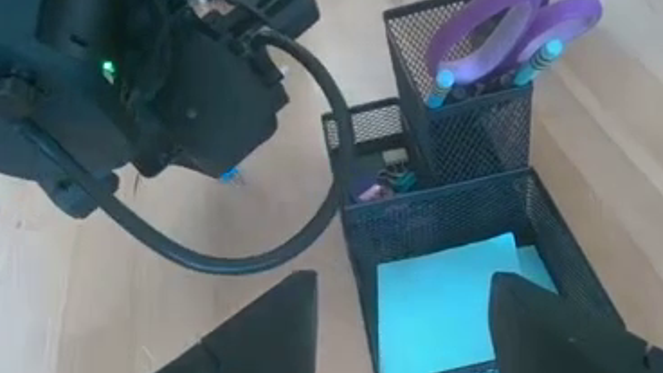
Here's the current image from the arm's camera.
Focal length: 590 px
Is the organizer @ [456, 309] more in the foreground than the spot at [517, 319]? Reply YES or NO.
NO
